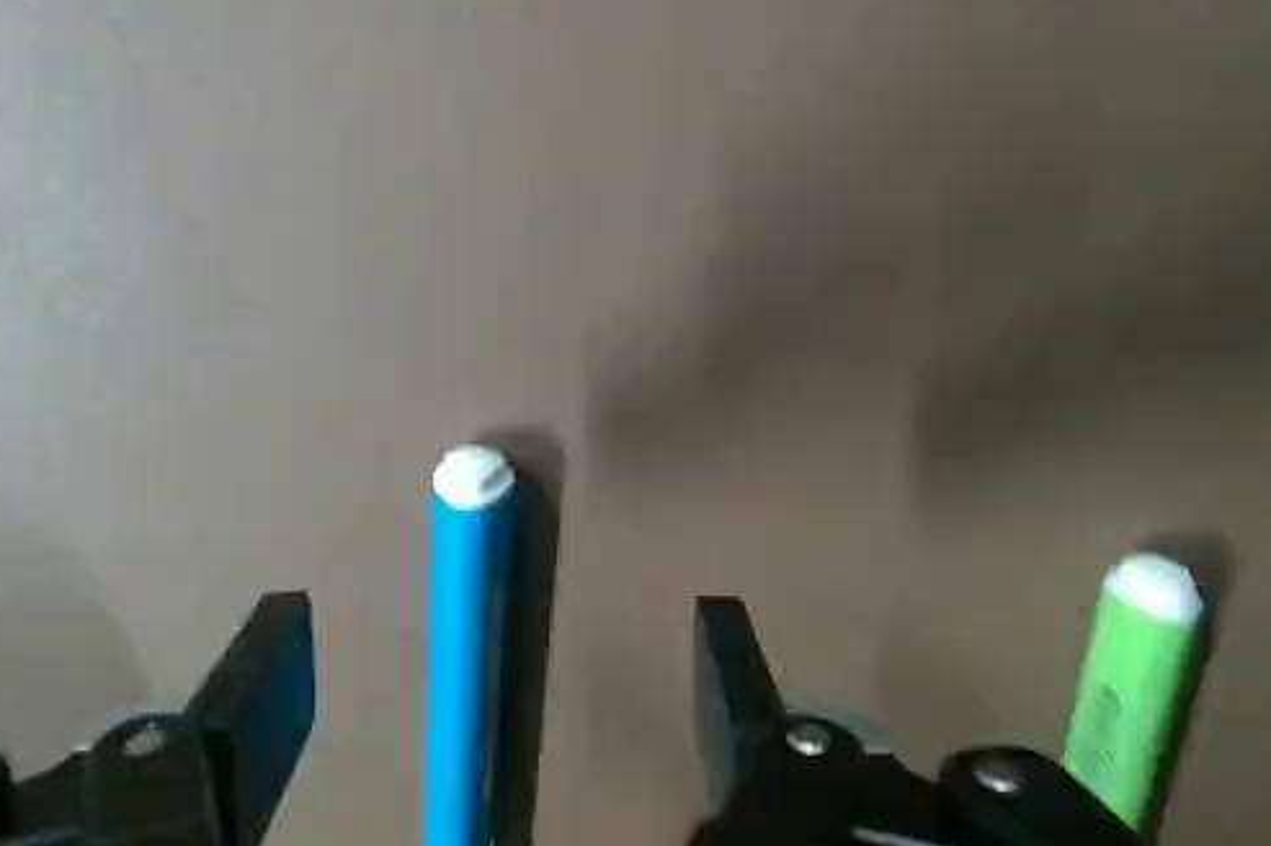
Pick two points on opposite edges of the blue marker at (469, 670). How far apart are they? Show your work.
Physical size ~ 1.4 cm
Edges: (429, 669), (501, 672)
Size in pixels = sqrt((501 - 429)**2 + (672 - 669)**2) = 72 px
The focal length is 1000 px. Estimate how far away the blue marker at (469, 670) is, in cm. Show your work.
Distance = focal length * physical size / size in pixels = 1000 * 1.4 / 72 = 19.4 cm
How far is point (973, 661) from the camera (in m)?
0.195
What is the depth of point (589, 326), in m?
0.180
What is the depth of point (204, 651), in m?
0.213
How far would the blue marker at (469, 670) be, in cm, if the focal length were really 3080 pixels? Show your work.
Distance = focal length * physical size / size in pixels = 3080 * 1.4 / 72 = 59.9 cm
